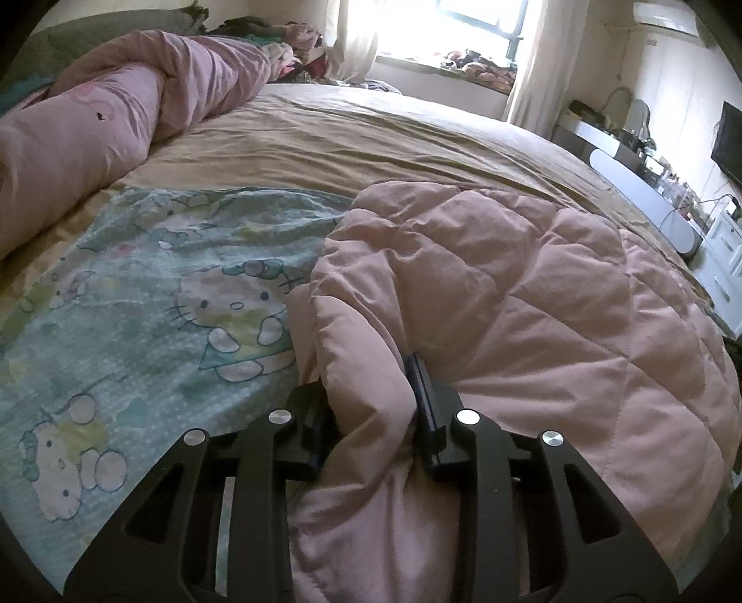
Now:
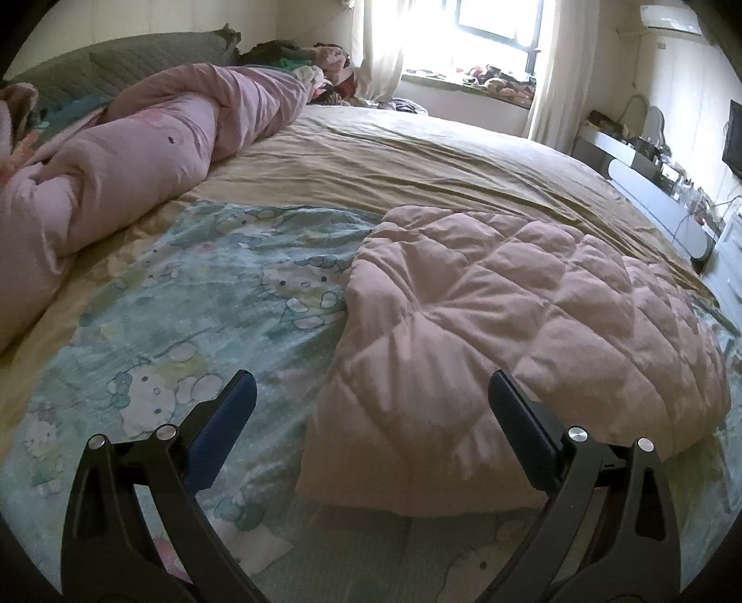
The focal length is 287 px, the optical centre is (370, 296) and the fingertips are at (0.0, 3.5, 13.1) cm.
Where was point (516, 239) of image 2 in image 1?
[559, 234]
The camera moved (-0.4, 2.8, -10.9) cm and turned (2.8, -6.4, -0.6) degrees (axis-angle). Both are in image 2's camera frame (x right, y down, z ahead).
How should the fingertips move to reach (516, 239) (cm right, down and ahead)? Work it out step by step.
In image 1: (559, 234)
Lens distortion: too large to triangulate
Estimated depth ≈ 23.9 cm
Right of the camera ≈ 13.7 cm
Down from the camera ≈ -5.3 cm
Offset = (right, down, depth) - fingertips = (13.7, -5.3, 23.9) - (0.0, 3.5, 13.1) = (13.7, -8.8, 10.8) cm
Would the fingertips close on that exact spot? no
